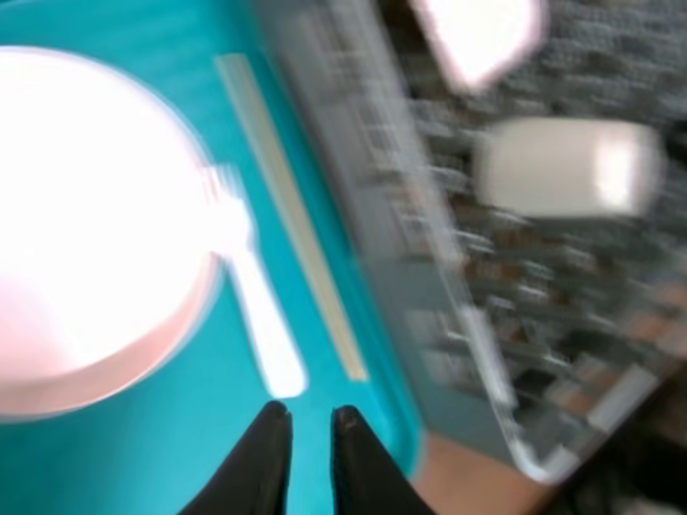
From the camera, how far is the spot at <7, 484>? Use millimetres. About 237mm from the camera.
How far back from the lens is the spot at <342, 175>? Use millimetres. That's 292mm.
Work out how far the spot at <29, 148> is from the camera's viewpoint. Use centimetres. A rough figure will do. Roughly 23cm from the viewpoint.
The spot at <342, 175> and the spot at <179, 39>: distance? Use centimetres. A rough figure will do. approx 13cm
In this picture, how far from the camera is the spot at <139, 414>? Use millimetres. It's roughly 269mm from the lens.
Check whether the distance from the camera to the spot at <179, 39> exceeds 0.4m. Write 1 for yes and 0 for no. 0
